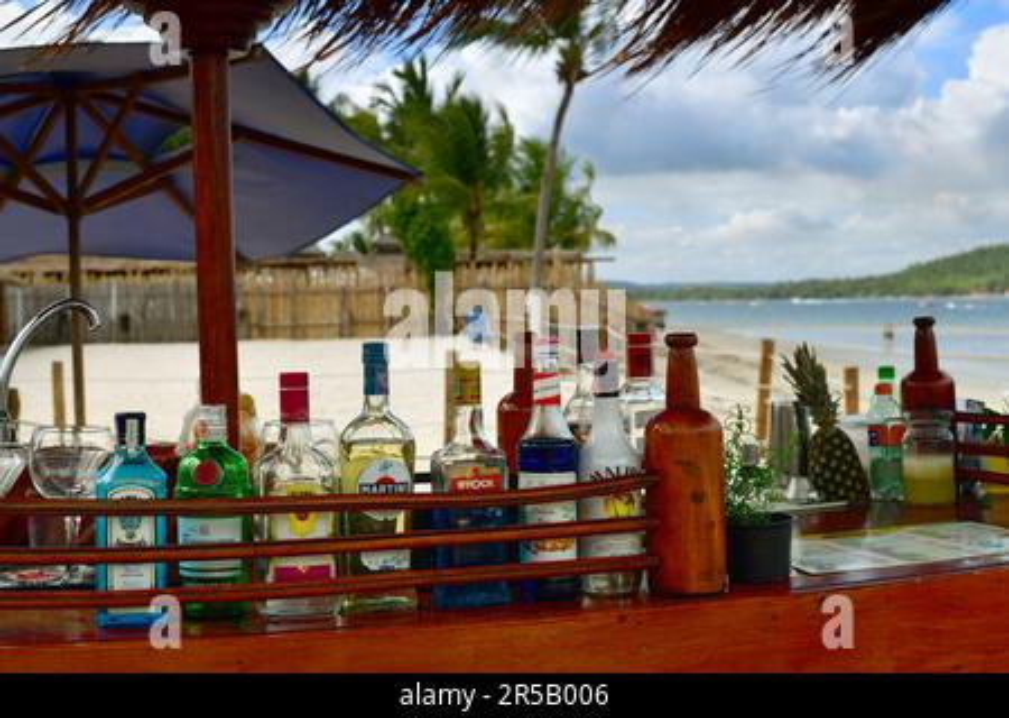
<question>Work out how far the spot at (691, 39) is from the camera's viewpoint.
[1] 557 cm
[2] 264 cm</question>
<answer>2</answer>
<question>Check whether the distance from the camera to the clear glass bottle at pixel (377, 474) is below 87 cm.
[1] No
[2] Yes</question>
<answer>1</answer>
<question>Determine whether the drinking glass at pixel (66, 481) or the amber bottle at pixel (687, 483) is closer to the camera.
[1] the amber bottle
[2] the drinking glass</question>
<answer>1</answer>
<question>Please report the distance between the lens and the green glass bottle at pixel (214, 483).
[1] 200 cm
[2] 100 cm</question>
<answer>1</answer>
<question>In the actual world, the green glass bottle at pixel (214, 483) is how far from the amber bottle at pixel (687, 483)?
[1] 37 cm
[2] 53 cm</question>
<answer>2</answer>
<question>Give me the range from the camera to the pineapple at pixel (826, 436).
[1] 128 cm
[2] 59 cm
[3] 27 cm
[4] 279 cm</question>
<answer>4</answer>
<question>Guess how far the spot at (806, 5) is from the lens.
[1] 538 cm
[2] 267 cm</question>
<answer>2</answer>
